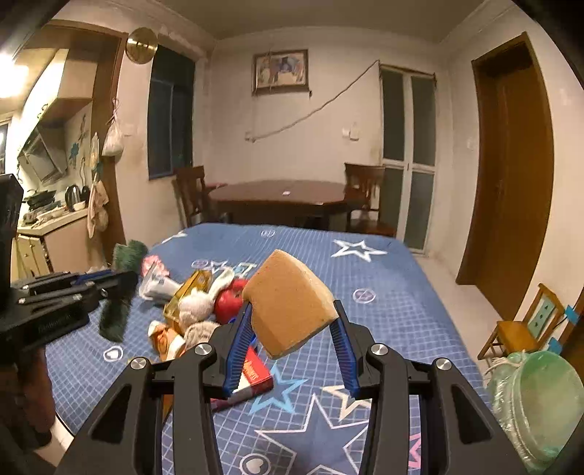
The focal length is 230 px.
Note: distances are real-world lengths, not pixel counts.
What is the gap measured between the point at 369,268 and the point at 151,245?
1.800 meters

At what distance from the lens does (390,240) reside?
26.80 inches

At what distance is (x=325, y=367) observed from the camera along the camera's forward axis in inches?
10.13

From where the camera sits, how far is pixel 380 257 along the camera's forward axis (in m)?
0.564

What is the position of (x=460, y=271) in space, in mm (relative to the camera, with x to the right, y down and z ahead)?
(1732, 256, 1818)

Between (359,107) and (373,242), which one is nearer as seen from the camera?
(373,242)

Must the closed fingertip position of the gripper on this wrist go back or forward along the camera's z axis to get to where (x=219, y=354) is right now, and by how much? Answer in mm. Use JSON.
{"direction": "back", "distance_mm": 51}

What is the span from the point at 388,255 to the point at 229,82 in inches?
103.41

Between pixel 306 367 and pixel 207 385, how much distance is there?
229 millimetres

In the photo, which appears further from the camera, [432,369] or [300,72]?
[300,72]

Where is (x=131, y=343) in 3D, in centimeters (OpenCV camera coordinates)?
(-25.6, 15.5, 26.4)

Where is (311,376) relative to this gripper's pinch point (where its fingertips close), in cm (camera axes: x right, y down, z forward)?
(2.4, 12.5, 11.6)

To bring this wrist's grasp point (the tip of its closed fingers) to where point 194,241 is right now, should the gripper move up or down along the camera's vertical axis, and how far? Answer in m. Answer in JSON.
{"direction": "up", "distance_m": 0.054}

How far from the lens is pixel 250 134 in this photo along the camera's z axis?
2256 millimetres

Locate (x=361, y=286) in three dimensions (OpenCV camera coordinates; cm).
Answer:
(14.3, 8.2, 43.8)

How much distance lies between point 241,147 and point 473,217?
8.391ft

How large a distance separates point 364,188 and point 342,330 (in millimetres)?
2342

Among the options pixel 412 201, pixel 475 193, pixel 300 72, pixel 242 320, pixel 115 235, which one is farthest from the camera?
pixel 412 201

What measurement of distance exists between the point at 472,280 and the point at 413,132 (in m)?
1.743

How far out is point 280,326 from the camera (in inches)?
4.14

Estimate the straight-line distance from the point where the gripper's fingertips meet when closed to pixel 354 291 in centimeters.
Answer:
32.3

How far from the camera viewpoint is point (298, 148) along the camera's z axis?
7.372 ft

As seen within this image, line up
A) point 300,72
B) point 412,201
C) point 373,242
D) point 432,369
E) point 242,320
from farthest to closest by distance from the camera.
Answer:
1. point 412,201
2. point 300,72
3. point 373,242
4. point 242,320
5. point 432,369

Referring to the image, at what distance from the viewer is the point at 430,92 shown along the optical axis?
1.767 meters

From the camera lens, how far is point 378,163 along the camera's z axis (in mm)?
2180

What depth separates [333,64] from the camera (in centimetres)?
181.7
